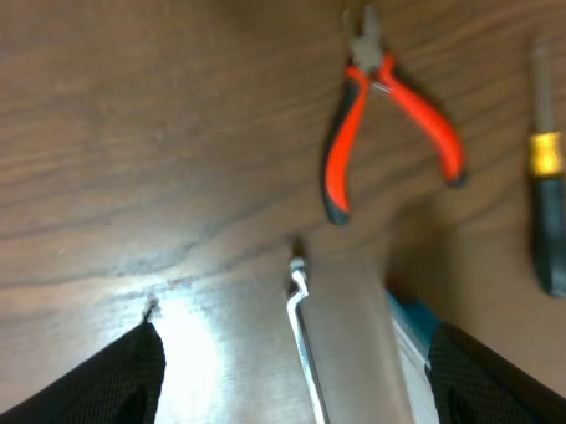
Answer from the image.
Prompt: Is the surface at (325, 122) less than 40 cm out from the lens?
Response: yes

